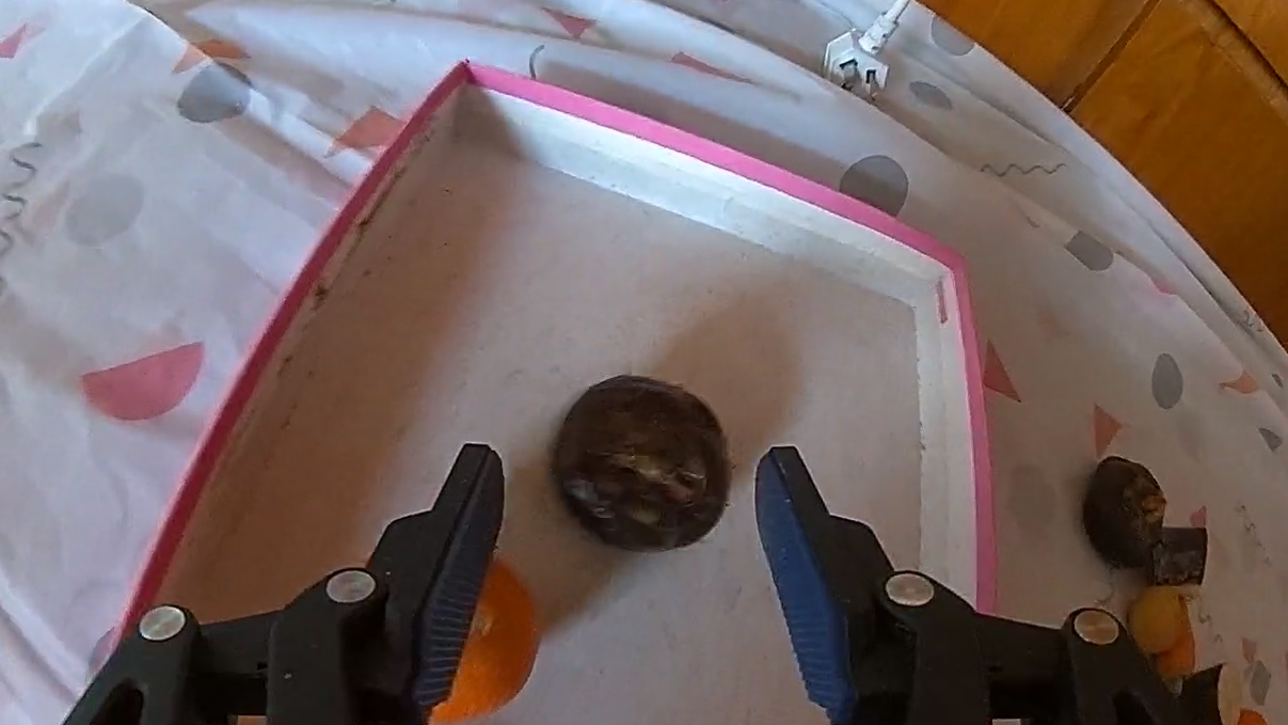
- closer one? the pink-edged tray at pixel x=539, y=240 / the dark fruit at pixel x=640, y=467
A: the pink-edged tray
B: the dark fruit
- B: the dark fruit
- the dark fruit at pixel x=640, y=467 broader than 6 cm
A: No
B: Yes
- A: No
